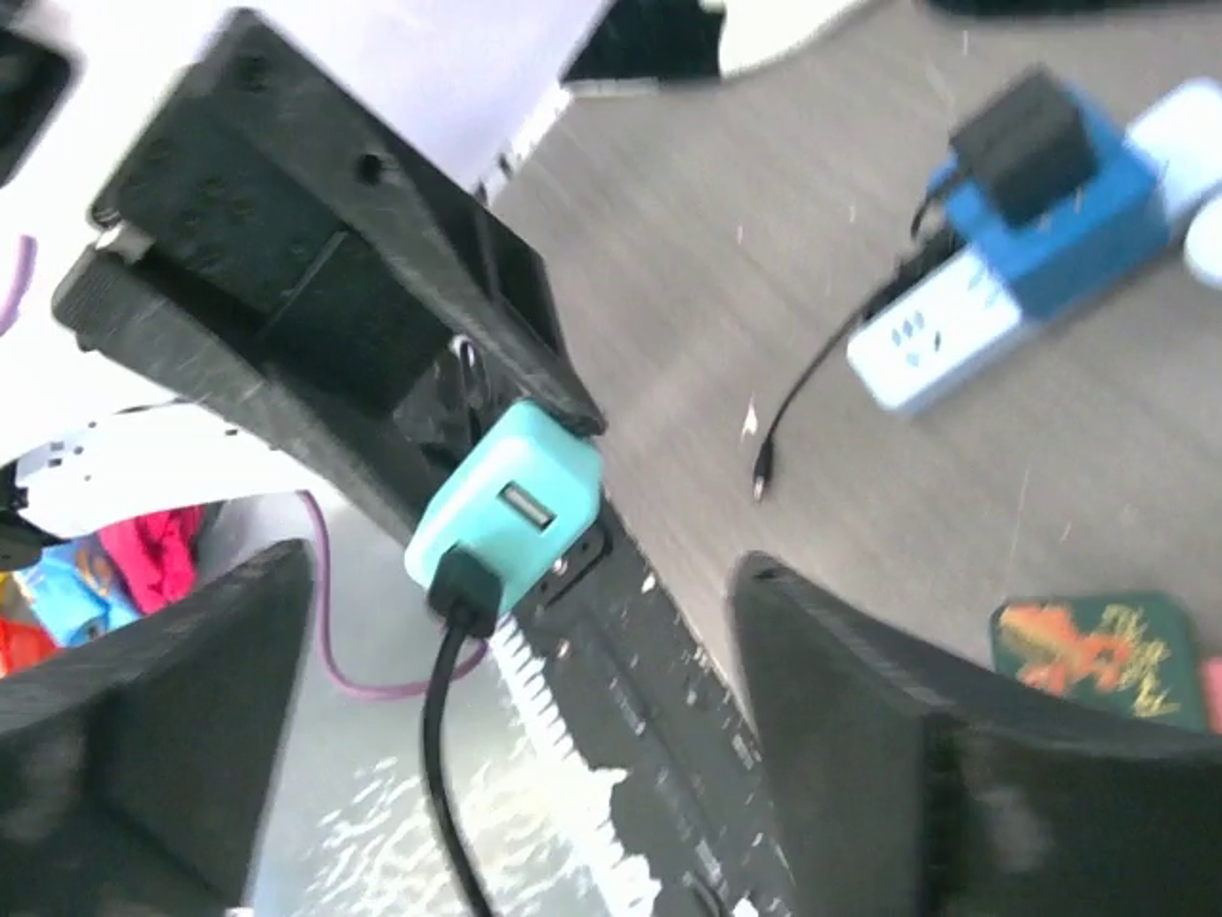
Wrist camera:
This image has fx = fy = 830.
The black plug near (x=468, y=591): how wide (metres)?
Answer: 0.014 meters
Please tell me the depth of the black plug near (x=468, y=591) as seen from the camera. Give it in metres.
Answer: 0.164 meters
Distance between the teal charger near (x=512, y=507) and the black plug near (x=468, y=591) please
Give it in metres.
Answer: 0.020 meters
